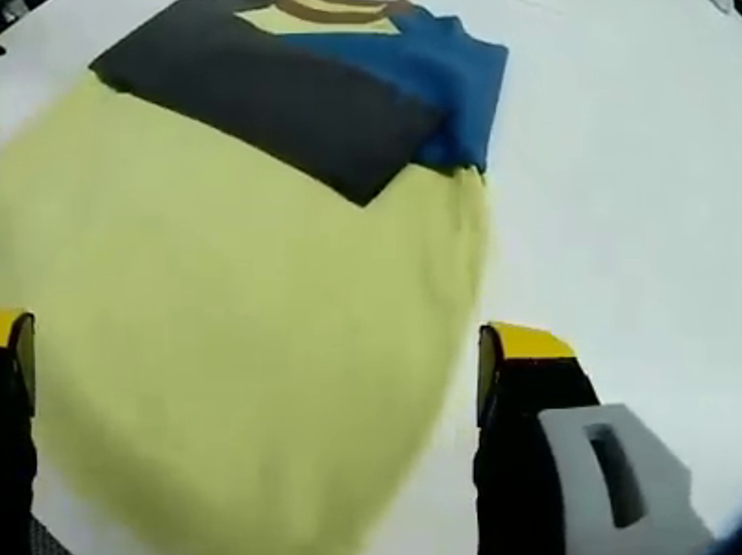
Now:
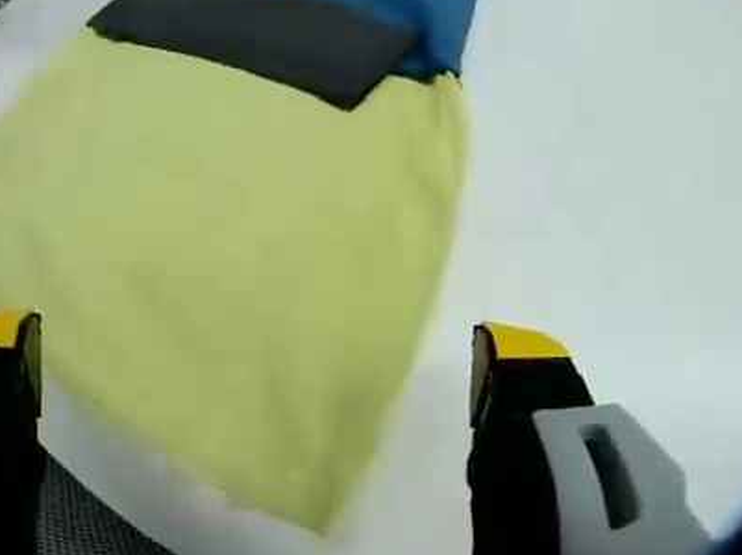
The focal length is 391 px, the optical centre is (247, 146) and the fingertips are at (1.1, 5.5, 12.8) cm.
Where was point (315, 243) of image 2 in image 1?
[315, 358]
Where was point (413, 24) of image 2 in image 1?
[437, 101]
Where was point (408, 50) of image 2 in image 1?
[430, 133]
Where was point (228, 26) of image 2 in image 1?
[238, 89]
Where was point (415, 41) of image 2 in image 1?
[438, 122]
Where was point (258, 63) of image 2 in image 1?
[268, 139]
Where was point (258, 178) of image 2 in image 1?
[260, 280]
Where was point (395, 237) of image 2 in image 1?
[399, 358]
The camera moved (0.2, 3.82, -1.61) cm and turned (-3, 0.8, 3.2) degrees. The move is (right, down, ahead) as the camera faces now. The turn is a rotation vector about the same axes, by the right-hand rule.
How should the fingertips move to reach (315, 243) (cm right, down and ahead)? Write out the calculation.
In image 1: (315, 358)
Lens distortion: too large to triangulate
Estimated depth ≈ 17.2 cm
Right of the camera ≈ 3.1 cm
Down from the camera ≈ 4.4 cm
Offset = (right, down, depth) − fingertips = (3.1, 4.4, 17.2) − (1.1, 5.5, 12.8) = (2.0, -1.1, 4.4) cm
Between the fingers? no
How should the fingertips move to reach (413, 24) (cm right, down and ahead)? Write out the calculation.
In image 1: (437, 101)
Lens distortion: too large to triangulate
Estimated depth ≈ 25.1 cm
Right of the camera ≈ 11.8 cm
Down from the camera ≈ -8.7 cm
Offset = (right, down, depth) − fingertips = (11.8, -8.7, 25.1) − (1.1, 5.5, 12.8) = (10.7, -14.2, 12.3) cm
Between the fingers? no
